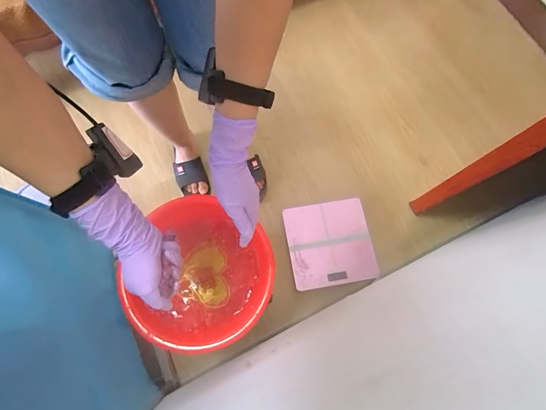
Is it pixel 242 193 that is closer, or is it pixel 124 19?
pixel 242 193

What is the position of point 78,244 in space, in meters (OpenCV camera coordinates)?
(-0.402, 0.081, 0.644)

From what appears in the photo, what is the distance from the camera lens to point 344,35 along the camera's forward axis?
1259 millimetres

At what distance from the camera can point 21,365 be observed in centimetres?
41.3

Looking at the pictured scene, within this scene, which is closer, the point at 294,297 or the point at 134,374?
the point at 134,374

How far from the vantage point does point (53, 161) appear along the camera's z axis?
306 millimetres

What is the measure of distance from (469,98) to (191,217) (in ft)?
3.771

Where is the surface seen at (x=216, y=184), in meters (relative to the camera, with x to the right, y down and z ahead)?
(-0.073, -0.027, 0.403)

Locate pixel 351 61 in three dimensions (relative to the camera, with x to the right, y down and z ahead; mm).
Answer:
(314, -575, 1244)

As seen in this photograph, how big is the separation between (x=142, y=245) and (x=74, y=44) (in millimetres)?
362

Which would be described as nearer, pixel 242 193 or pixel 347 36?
pixel 242 193

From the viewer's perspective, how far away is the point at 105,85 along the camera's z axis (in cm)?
59.8

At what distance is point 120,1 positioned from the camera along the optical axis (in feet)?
1.586

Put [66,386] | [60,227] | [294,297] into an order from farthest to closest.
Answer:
[294,297] > [60,227] > [66,386]

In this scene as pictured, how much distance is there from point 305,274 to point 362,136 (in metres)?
0.555

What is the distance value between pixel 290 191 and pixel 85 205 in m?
0.736

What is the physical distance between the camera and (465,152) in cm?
110.5

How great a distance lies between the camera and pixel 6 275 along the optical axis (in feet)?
1.436

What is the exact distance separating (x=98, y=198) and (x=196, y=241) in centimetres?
35.1

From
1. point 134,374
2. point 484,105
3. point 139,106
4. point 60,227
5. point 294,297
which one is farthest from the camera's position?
point 484,105

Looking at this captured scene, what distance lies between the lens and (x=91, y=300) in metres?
0.635

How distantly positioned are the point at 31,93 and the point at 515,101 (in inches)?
58.65

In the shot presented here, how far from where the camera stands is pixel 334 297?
0.936 metres
